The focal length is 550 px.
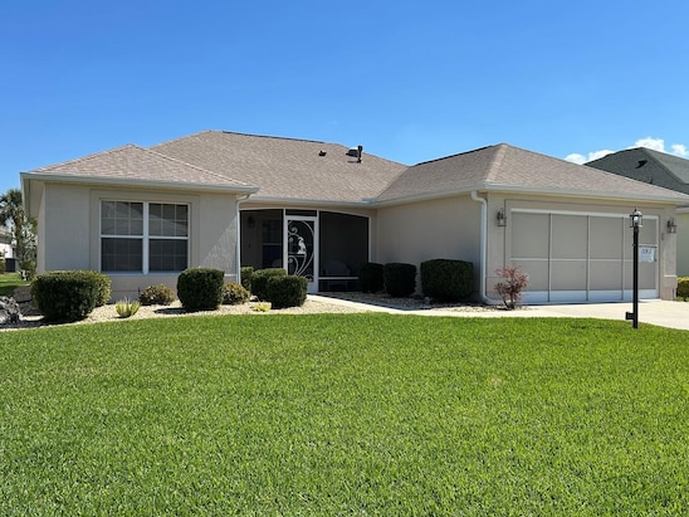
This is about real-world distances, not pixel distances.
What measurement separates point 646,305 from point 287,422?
14129mm

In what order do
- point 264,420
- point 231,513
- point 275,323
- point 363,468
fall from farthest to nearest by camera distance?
point 275,323, point 264,420, point 363,468, point 231,513

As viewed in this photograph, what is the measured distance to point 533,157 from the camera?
1785cm

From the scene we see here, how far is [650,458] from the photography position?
401cm

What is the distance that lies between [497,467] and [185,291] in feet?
31.0

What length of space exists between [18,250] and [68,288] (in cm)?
2385

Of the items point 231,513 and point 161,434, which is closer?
point 231,513

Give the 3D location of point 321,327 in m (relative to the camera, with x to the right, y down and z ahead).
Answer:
(-0.42, 1.24, 9.79)

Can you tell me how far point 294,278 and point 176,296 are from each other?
3217 millimetres

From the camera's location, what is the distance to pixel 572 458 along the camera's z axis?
3972mm

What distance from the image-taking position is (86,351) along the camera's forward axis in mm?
7573

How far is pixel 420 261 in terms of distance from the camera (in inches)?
665

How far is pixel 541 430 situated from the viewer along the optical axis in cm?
455

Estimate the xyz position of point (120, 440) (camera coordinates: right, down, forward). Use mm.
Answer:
(-1754, 1424, 4272)

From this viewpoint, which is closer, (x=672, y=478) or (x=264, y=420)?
(x=672, y=478)

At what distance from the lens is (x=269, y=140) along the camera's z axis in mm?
23143

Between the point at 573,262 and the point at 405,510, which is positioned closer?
the point at 405,510

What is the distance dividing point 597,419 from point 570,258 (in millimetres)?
11887

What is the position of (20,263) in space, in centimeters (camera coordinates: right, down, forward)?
(-1646, 26, 2781)

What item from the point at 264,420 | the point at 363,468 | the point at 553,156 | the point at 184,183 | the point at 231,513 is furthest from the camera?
the point at 553,156

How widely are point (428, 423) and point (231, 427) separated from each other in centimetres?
167

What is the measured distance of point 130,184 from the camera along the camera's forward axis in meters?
13.2

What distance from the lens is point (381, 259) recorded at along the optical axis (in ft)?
62.8
